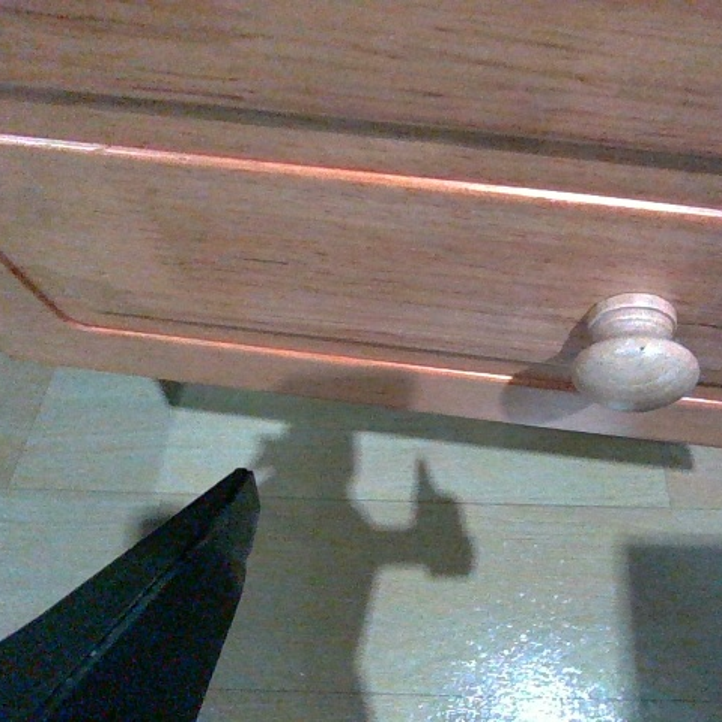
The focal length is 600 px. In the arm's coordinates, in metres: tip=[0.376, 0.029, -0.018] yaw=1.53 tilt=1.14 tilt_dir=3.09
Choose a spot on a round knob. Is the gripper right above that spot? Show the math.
Round knob: at (634, 369)
Going straight down, the gripper lands at: (432, 708)
Offset right in the image: about 0.029 m
Offset up in the image: about 0.027 m
Image right, in the arm's axes = (cos(yaw), sin(yaw)) = (cos(1.53), sin(1.53)) = (0.041, 0.999)
Image up, in the arm's axes = (-sin(yaw), cos(yaw)) = (-0.999, 0.041)
Move = offset right * image right + offset up * image up = 0.029 * (0.041, 0.999) + 0.027 * (-0.999, 0.041) = (-0.026, 0.030) m
Target = tip + move = (0.376, 0.029) + (-0.026, 0.030) = (0.350, 0.059) m
Distance to move = sqrt((-0.026)^2 + 0.030^2) = 0.040 m
Lined up (within 0.02 m)? 0.040 >= 0.02, so no
